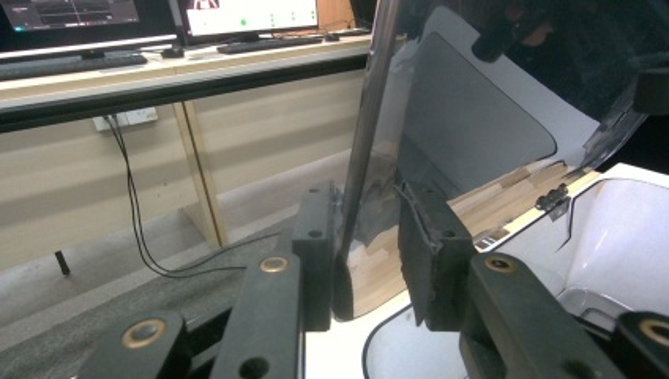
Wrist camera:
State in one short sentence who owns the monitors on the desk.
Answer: The photo can't tell me who owns the monitors.
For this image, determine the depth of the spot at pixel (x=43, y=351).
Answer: I'd estimate 104.4 centimeters.
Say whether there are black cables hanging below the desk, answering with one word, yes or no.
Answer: Yes
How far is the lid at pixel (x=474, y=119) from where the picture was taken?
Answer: It's roughly 14.0 centimeters from the lens.
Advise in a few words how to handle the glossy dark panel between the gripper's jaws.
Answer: Grip gently to avoid scratching it.
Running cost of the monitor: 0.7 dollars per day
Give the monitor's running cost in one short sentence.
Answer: The monitor's running cost is 0.7 dollars per day.
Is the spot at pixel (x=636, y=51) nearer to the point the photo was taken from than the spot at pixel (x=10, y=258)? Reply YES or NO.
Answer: YES.
